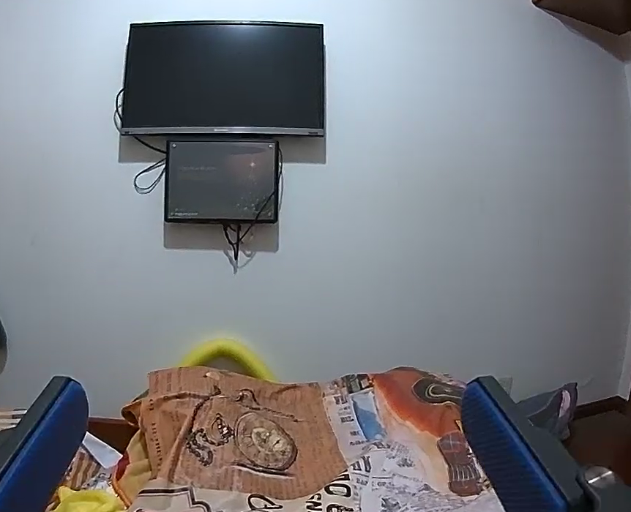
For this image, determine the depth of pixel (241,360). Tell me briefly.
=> The camera is 5.2 ft from pixel (241,360).
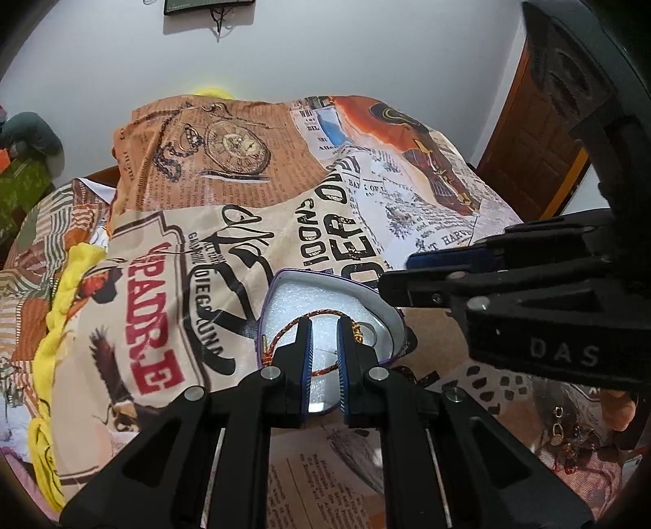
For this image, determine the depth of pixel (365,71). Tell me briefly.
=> The camera is 3.4 ft from pixel (365,71).
